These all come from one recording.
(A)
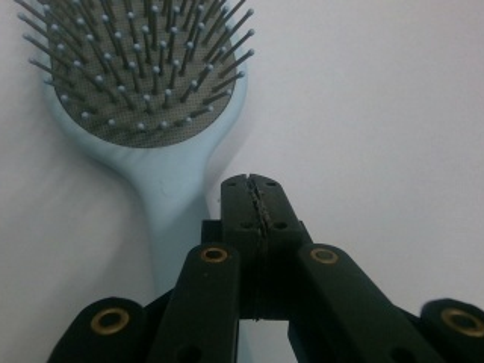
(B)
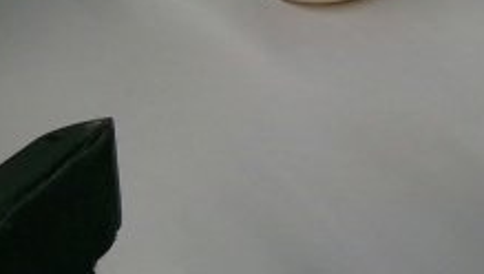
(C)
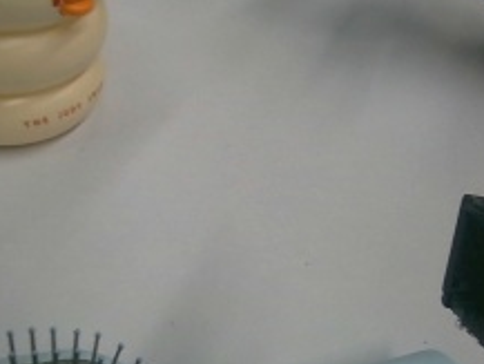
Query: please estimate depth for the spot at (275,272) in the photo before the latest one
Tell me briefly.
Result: It's about 194 mm away.
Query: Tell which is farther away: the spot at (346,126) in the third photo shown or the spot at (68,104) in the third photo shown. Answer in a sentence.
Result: The spot at (346,126) in the third photo shown is the more distant one.
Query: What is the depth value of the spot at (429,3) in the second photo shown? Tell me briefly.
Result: I'd estimate 267 mm.
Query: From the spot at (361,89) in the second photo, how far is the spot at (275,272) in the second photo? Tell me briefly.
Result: Approximately 102 mm.
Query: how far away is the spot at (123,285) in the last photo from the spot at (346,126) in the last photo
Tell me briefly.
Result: approx 185 mm
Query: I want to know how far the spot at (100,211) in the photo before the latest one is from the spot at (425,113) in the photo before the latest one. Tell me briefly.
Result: Roughly 177 mm.
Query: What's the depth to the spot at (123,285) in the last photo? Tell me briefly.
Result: Approximately 202 mm.
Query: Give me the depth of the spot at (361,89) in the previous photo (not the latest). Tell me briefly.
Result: 240 mm, roughly.
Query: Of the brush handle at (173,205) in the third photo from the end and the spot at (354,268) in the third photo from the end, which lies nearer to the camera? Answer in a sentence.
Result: That would be the spot at (354,268) in the third photo from the end.
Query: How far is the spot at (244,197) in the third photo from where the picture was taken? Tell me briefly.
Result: It's about 256 mm away.
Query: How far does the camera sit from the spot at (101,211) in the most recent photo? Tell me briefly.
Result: It's 224 mm away.
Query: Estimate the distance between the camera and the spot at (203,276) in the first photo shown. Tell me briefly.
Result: I'd say 64 mm.
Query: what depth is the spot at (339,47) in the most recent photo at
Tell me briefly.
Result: Roughly 389 mm.
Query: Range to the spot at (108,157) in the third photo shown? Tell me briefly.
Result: It's roughly 248 mm from the lens.
